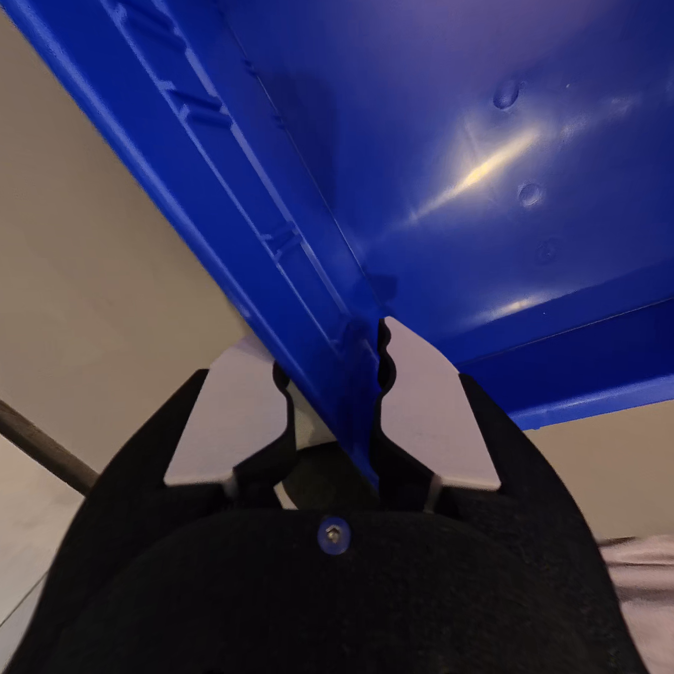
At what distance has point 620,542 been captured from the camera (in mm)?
307

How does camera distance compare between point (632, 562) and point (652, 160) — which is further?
point (632, 562)

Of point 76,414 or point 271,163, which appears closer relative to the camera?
point 271,163

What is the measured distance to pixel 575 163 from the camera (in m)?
0.132

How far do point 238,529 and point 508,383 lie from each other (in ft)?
0.550

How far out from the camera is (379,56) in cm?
12.5

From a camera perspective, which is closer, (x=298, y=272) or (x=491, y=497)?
(x=491, y=497)

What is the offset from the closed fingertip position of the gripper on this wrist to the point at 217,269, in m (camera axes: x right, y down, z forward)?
(-0.032, -0.011, -0.066)

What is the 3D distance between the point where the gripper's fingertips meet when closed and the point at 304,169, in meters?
0.082

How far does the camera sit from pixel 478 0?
11.2 centimetres

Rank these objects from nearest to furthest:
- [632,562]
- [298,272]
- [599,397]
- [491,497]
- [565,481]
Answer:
[491,497] < [298,272] < [599,397] < [565,481] < [632,562]

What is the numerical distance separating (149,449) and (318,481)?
0.226 meters

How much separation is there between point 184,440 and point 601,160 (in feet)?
0.658

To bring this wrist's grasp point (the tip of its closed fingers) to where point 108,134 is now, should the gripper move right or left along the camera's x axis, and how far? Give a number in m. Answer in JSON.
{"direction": "left", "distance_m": 0.051}

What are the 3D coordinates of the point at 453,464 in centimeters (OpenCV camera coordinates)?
(2.7, 3.0, 6.6)

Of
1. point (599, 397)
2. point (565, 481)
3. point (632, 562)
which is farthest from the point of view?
point (632, 562)

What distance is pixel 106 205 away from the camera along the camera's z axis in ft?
0.592

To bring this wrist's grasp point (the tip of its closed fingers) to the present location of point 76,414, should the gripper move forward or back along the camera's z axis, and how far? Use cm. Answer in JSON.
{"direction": "forward", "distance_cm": 16.0}

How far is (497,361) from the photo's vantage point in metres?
0.183

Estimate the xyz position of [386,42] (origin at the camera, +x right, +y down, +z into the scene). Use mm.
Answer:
(21, -127, 122)

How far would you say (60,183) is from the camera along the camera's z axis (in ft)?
0.583

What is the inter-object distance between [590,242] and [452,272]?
0.221 ft

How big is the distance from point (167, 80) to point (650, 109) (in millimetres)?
185

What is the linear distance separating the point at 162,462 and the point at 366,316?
0.383ft

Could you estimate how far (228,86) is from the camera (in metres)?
0.108

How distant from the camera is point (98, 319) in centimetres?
23.0

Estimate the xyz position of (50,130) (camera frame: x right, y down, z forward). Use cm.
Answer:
(-16.5, -11.9, 16.2)
